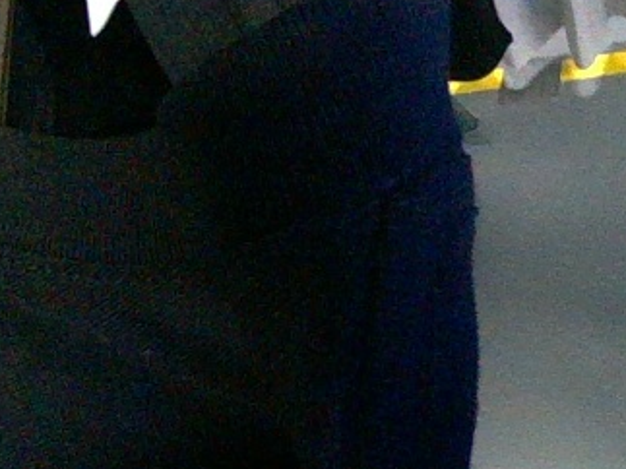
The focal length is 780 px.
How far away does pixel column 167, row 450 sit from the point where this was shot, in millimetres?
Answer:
Approximately 112 mm.
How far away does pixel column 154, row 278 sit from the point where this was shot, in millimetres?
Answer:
Approximately 112 mm.
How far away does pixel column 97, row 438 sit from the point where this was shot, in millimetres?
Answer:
Approximately 117 mm.
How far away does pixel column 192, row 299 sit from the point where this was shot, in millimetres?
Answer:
Approximately 107 mm.
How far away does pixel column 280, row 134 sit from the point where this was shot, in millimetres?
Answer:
Approximately 71 mm.
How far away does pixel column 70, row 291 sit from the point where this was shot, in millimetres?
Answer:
Approximately 121 mm.
